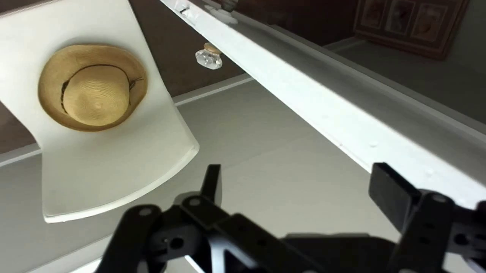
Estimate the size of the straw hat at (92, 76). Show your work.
Actual size ≈ 27.8 cm
Edge pixels: (92, 44), (92, 131)
Size in pixels = 131 - 44 = 87 px
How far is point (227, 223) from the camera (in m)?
0.094
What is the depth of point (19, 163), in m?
1.189
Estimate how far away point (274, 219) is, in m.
0.905
